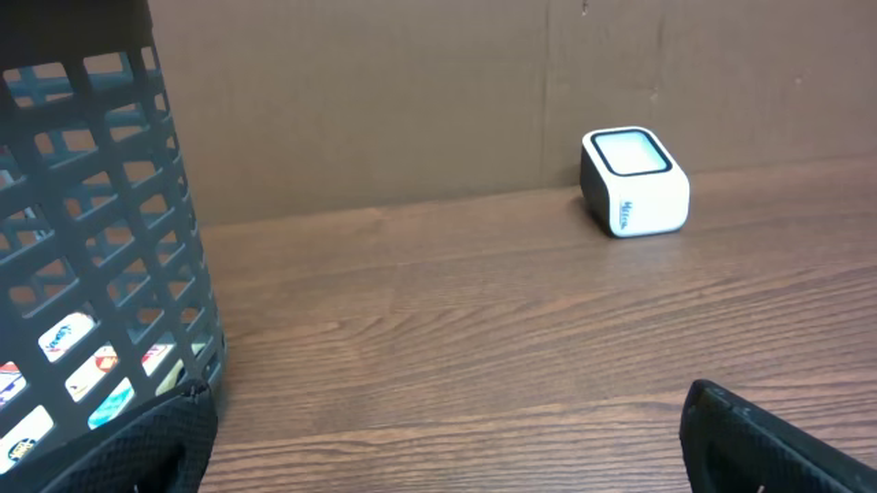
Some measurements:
<question>whats the distance to the grey plastic basket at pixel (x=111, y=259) from the gripper fingers
a: 40.2 cm
b: 9.2 cm
c: 19.2 cm
d: 4.4 cm</question>
<answer>c</answer>
